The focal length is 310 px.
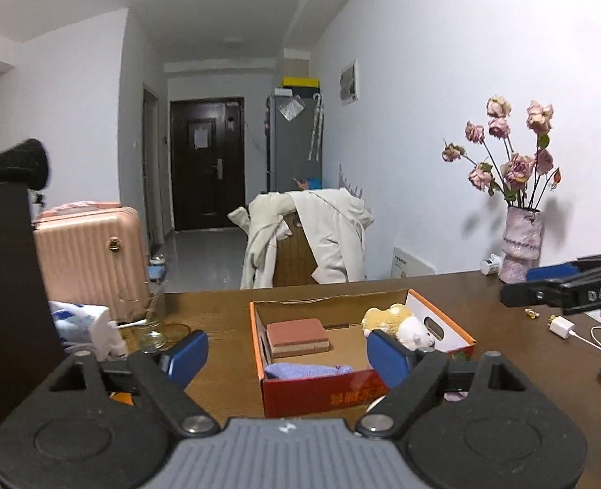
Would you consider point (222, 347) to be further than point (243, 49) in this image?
No

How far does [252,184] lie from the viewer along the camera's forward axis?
15.474ft

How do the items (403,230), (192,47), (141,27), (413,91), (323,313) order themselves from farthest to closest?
(192,47), (141,27), (403,230), (413,91), (323,313)

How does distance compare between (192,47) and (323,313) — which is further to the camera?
(192,47)

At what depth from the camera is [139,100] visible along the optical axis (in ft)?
9.04

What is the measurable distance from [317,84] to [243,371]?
3.24 meters

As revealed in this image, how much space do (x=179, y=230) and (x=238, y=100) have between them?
2271 millimetres

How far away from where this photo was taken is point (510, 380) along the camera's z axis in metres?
0.07

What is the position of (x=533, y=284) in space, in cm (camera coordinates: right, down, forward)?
(16.9, 2.6, 17.4)

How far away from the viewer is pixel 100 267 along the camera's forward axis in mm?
497

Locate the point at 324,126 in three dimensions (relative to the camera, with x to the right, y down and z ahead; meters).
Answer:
(0.255, -1.217, 2.992)

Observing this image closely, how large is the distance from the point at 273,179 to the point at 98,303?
273.7 cm

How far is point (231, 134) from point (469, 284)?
14.382 ft

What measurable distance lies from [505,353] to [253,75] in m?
4.85

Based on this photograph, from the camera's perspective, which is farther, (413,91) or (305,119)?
(305,119)

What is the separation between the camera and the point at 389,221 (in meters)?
1.84

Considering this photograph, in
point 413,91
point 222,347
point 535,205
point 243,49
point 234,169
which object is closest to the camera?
point 222,347

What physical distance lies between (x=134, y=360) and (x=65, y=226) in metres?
0.55

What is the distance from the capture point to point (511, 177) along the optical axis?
0.67 metres

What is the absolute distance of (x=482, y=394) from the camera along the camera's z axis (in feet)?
0.20

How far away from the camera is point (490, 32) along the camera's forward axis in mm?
785

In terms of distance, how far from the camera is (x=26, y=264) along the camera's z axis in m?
0.24

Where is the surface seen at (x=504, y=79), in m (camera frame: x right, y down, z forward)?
(0.733, -0.596, 0.801)
